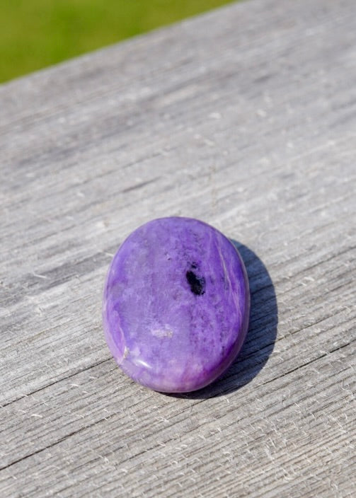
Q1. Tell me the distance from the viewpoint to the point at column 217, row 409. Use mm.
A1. 214

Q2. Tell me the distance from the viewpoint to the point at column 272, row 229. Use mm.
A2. 247

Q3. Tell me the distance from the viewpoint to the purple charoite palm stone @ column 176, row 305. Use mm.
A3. 211

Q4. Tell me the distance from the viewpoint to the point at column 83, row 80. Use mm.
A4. 287

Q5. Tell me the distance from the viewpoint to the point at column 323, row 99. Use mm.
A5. 277

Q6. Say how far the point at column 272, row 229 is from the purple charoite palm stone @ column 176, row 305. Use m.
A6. 0.048

